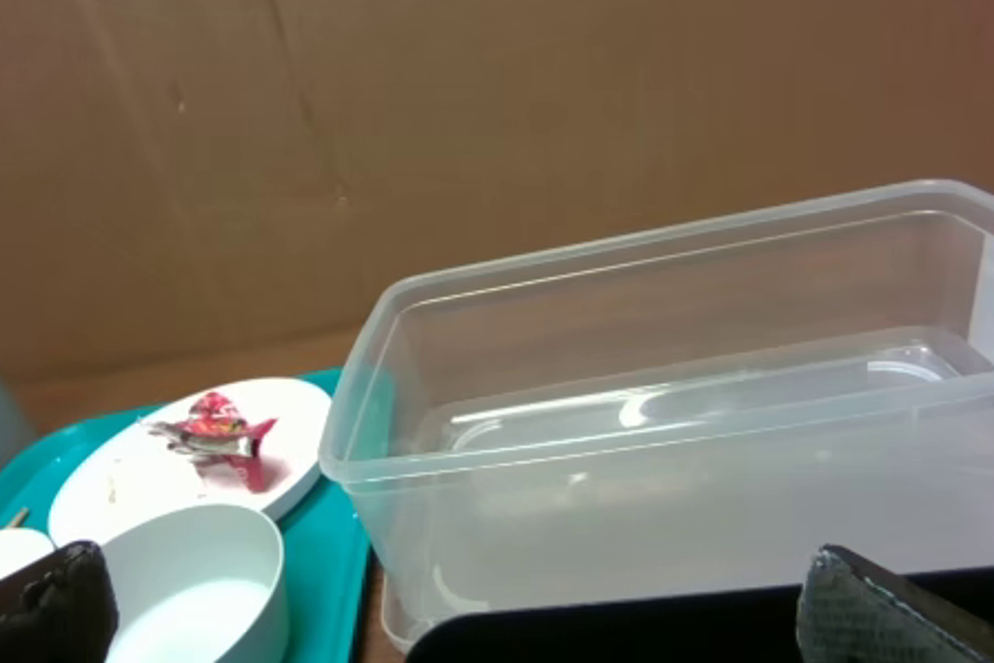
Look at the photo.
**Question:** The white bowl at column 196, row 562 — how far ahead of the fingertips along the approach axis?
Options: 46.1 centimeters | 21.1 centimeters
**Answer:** 21.1 centimeters

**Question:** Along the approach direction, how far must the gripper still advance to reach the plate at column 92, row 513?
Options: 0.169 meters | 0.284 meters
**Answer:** 0.284 meters

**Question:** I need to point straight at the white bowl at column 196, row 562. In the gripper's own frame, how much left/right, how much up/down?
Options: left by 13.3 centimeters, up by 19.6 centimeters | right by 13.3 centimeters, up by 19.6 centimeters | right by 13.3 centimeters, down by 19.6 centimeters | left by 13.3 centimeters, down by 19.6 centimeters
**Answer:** left by 13.3 centimeters, down by 19.6 centimeters

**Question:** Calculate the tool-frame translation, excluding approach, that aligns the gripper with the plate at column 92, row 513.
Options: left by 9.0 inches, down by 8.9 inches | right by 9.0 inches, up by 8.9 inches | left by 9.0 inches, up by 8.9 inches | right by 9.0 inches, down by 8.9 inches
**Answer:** left by 9.0 inches, down by 8.9 inches

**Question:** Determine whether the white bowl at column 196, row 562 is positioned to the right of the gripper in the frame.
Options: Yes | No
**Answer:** No

